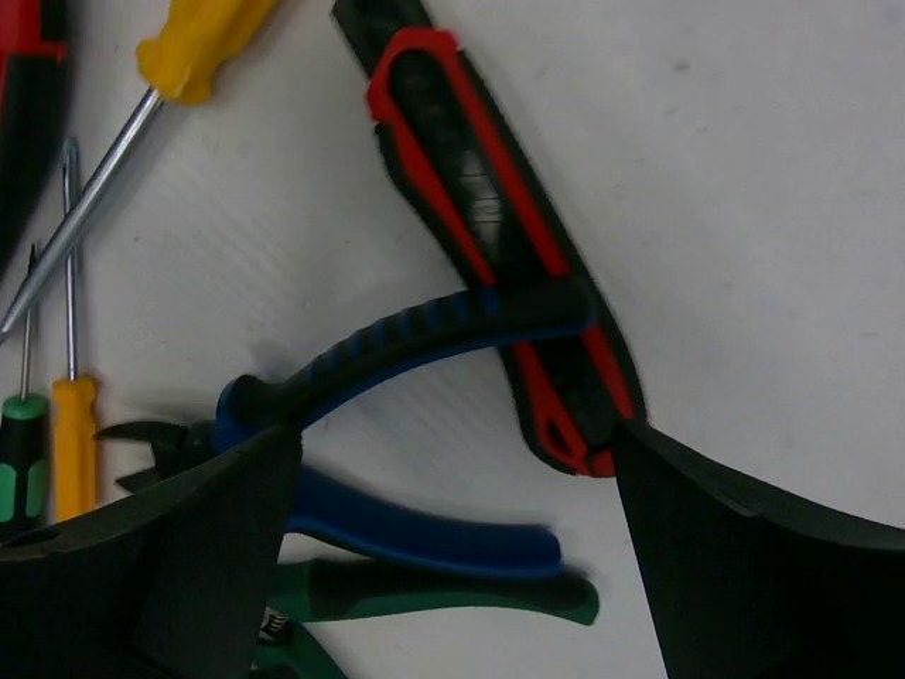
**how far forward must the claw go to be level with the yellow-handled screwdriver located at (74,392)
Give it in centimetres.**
~1.7 cm

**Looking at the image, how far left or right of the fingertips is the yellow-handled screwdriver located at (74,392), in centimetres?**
left by 11.2 cm

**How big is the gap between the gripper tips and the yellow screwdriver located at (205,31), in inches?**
~4.4 in

